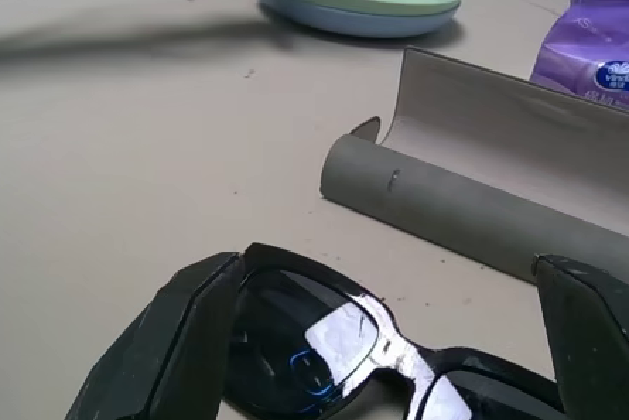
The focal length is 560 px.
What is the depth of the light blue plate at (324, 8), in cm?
45.9
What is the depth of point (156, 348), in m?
0.088
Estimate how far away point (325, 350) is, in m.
0.168
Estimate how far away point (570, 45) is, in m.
0.362
